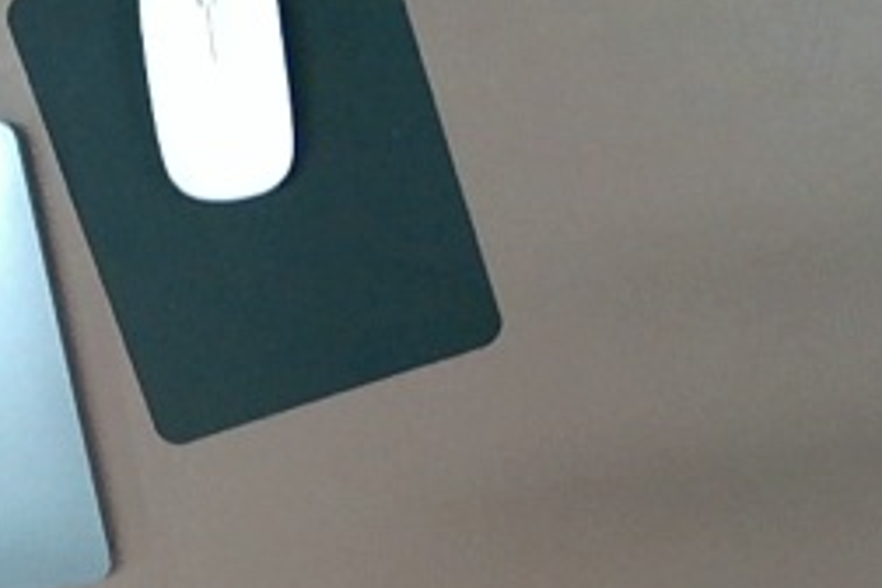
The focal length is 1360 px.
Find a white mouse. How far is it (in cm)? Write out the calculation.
Position in the image: (215, 47)
Opposite edges: (149, 69), (281, 50)
Apparent size = √((281 - 149)² + (69 - 50)²) = 133 px
True size ≈ 5.5 cm
Depth = focal length × true size / apparent size = 1360 × 5.5 / 133 = 56.2 cm
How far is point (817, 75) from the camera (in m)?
0.578
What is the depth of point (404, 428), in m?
0.623
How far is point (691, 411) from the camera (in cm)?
61.6
